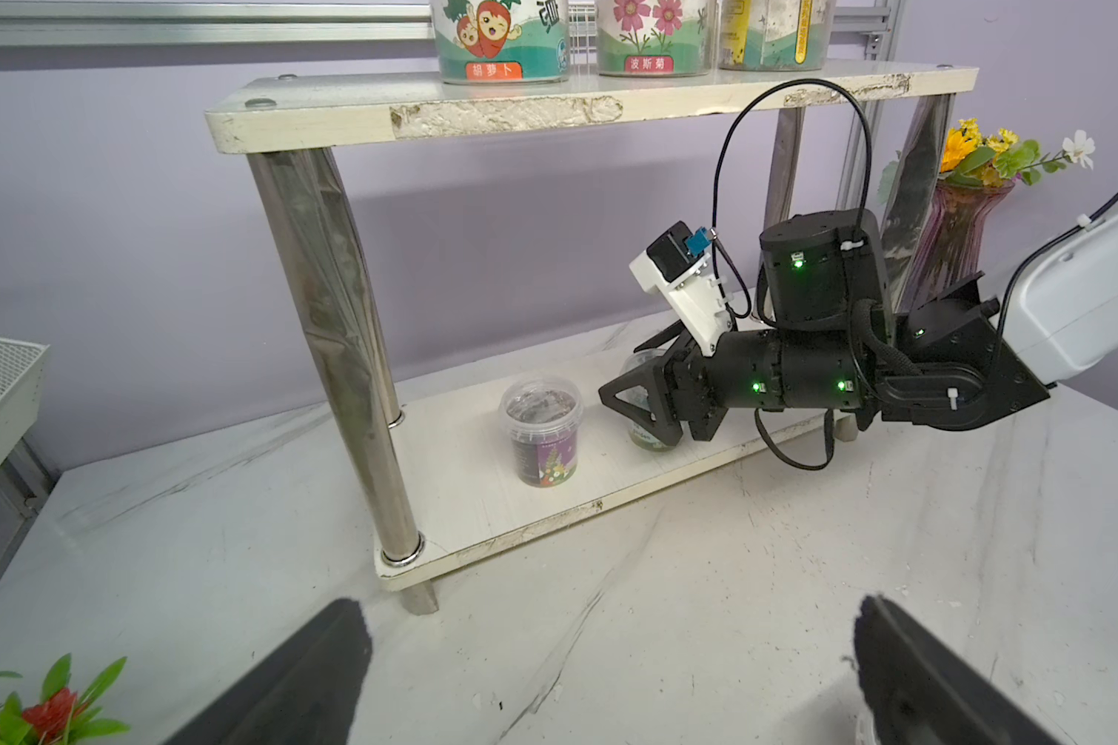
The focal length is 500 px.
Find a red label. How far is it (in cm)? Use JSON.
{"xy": [483, 71], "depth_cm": 28.4}
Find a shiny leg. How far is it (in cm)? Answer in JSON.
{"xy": [300, 182], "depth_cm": 23.0}
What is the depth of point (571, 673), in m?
0.360
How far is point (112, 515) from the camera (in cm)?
48.3
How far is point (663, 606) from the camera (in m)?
0.400
